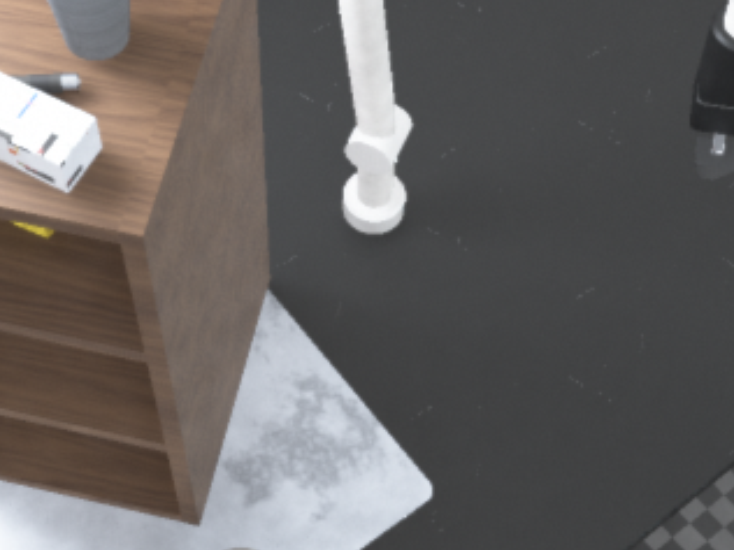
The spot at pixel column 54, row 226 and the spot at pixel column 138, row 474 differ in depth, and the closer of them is the spot at pixel column 54, row 226.
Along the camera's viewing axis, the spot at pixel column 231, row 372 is 1.5 metres out.
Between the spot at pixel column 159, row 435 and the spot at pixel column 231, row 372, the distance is 0.2 metres.
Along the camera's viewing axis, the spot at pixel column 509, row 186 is 1.7 metres out.
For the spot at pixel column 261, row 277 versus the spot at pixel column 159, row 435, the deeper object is the spot at pixel column 261, row 277.
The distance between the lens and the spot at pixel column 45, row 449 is 1.5 metres.
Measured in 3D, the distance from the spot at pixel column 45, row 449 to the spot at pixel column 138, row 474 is 0.1 metres.
